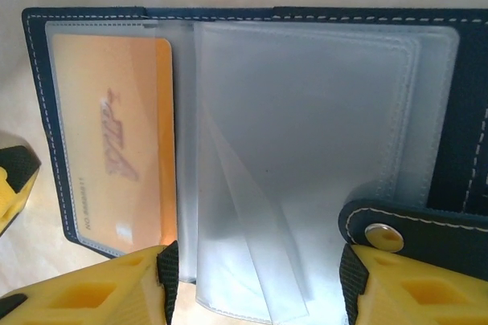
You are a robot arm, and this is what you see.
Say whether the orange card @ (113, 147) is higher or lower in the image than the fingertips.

higher

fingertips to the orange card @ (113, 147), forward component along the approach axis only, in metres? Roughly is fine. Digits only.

0.04

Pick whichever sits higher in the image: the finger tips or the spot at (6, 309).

the finger tips

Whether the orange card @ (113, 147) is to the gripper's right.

no

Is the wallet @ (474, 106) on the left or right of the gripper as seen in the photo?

right

